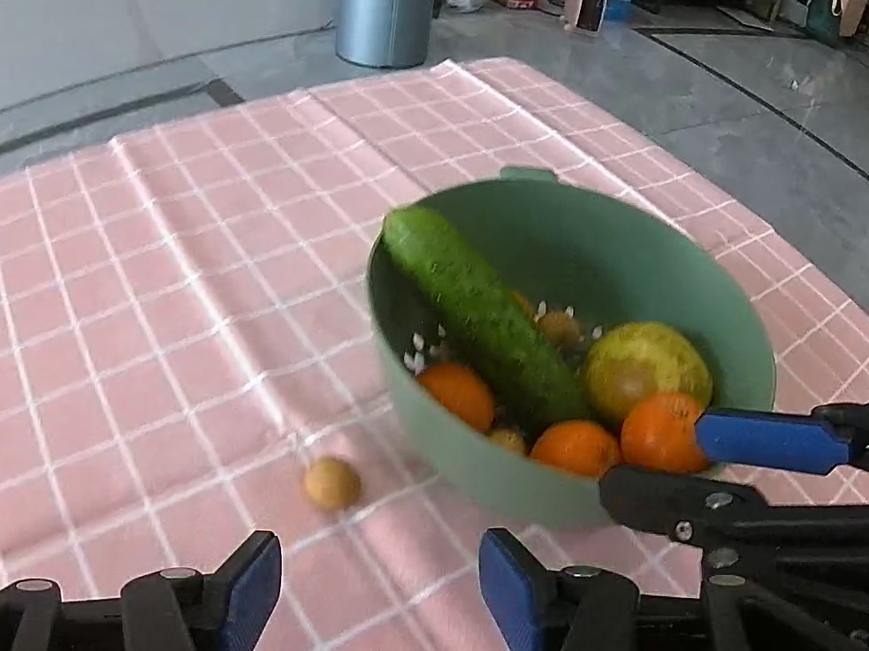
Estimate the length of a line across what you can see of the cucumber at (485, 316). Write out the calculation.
Actual span ≈ 3.5 cm
Opposite edges: (452, 343), (513, 296)
Span in pixels = sqrt((513 - 452)^2 + (343 - 296)^2) = 77 px
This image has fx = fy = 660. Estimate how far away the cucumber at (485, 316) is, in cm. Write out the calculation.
Depth = focal length * actual span / span in pixels = 660 * 3.5 / 77 = 30.0 cm
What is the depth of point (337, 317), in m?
0.38
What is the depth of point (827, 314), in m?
0.43
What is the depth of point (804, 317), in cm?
42.4
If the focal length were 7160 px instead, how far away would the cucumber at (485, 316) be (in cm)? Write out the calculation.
Depth = focal length * actual span / span in pixels = 7160 * 3.5 / 77 = 325.5 cm
